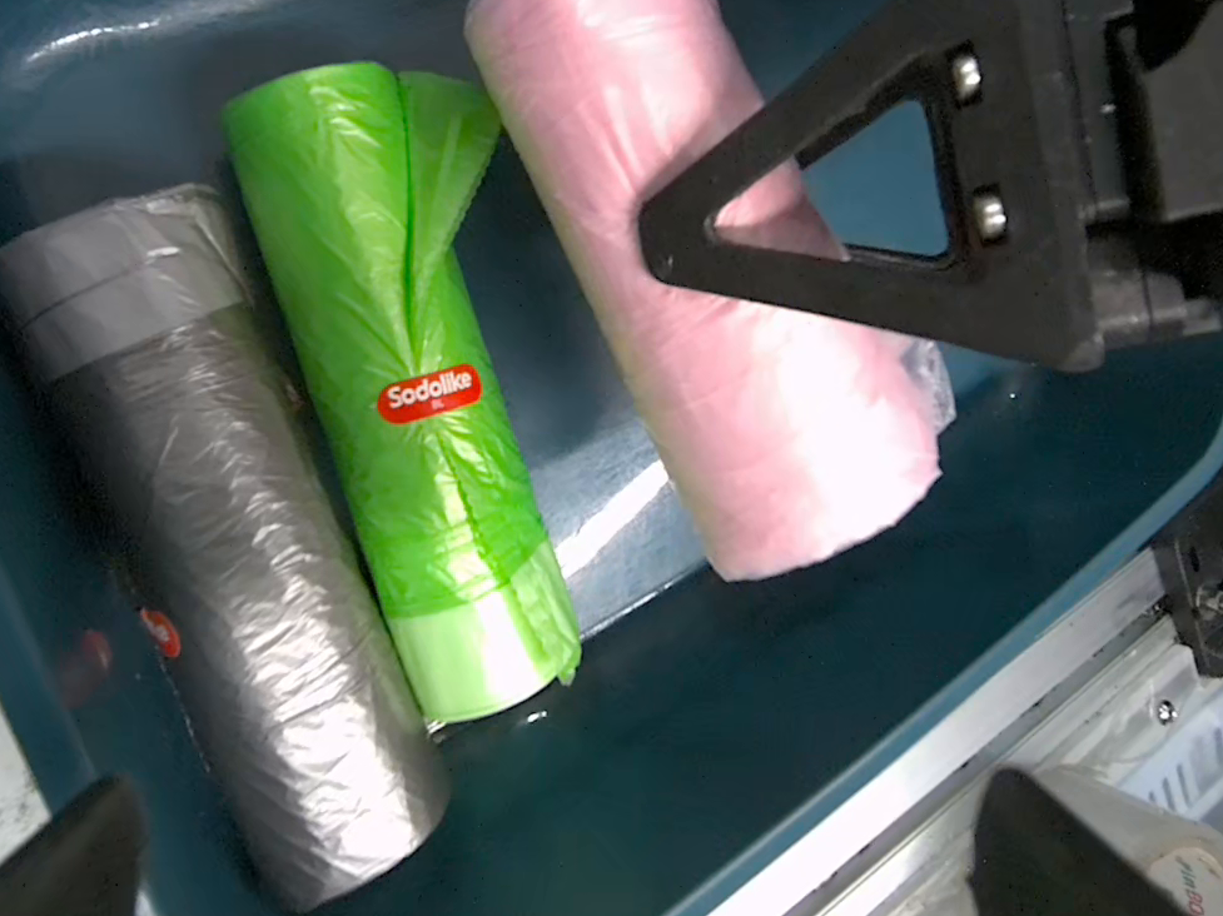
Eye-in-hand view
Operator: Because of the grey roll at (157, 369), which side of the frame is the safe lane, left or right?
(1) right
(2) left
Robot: 1
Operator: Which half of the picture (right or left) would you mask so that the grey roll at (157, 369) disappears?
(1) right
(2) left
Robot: 2
